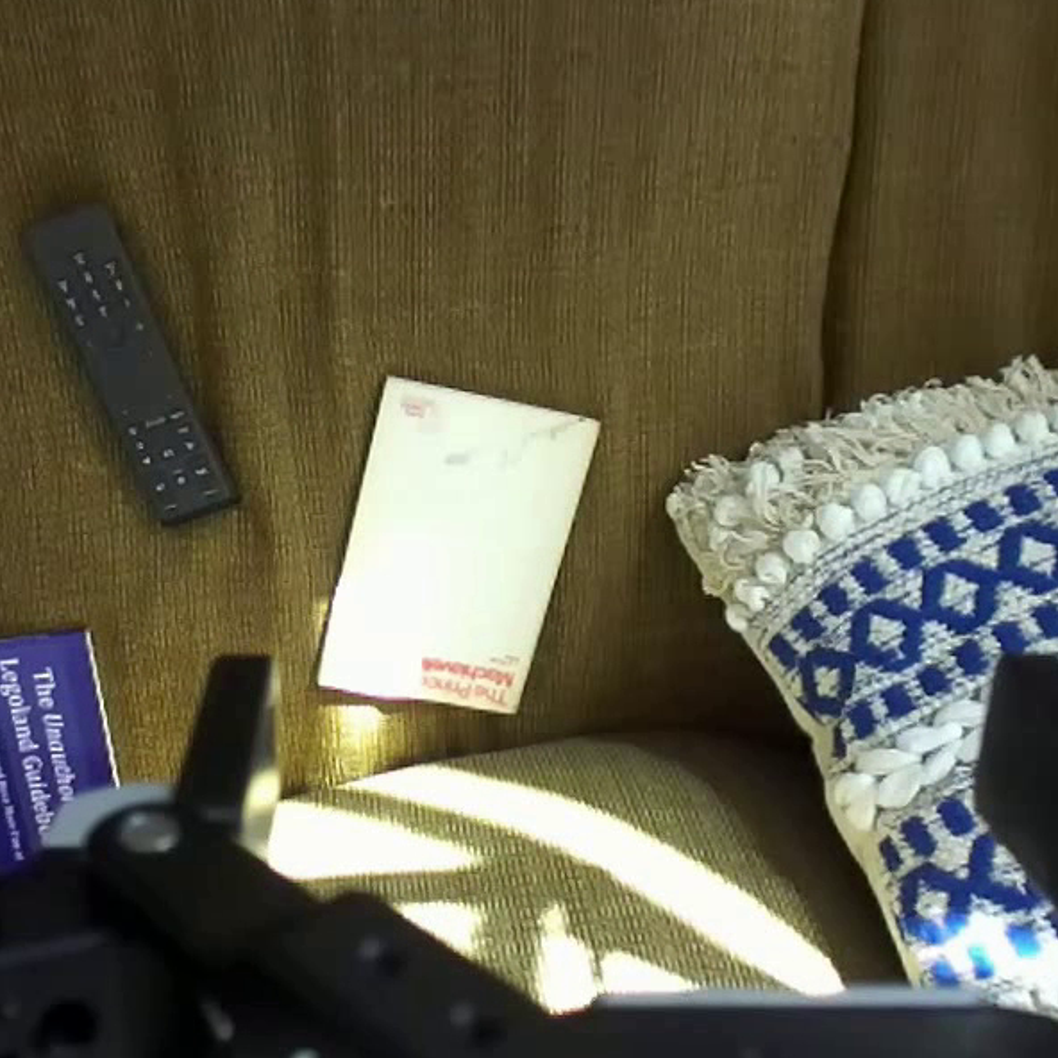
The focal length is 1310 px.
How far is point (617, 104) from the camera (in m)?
0.679
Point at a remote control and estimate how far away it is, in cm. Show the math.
Pixel: (90, 281)
Opposite edges: (59, 215), (195, 517)
Size in pixels = √((195 - 59)² + (517 - 215)²) = 331 px
True size ≈ 17.3 cm
Depth = focal length · true size / size in pixels = 1310 · 17.3 / 331 = 68.5 cm
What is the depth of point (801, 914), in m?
0.692
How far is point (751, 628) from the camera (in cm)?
72.0
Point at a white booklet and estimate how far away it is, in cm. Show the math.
Pixel: (479, 460)
Opposite edges: (420, 697), (494, 399)
Size in pixels = √((494 - 420)² + (697 - 399)²) = 307 px
True size ≈ 18.6 cm
Depth = focal length · true size / size in pixels = 1310 · 18.6 / 307 = 79.4 cm
